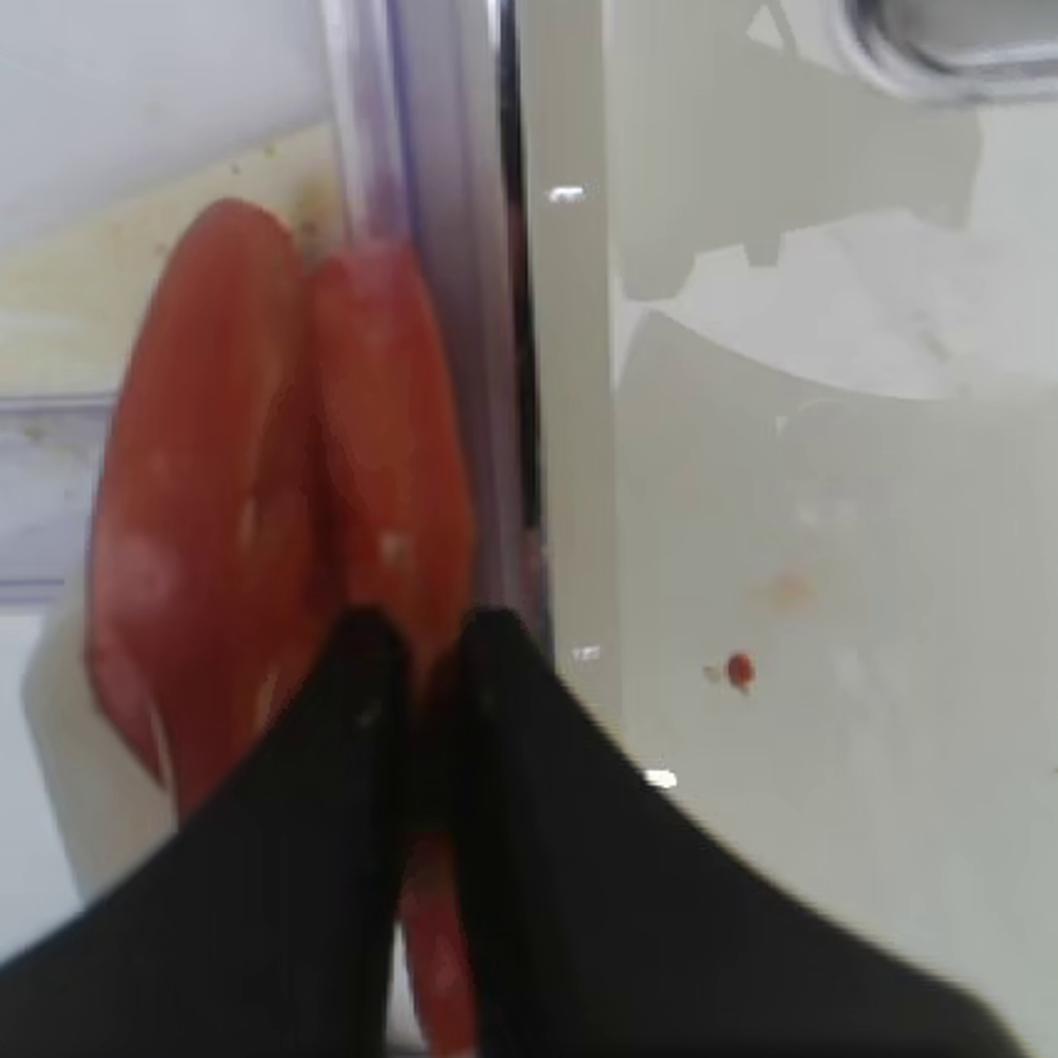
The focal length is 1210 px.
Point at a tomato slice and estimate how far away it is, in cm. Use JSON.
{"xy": [209, 618], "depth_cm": 11.3}
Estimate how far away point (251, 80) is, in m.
0.15
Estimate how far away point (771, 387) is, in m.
0.16
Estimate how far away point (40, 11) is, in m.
0.15
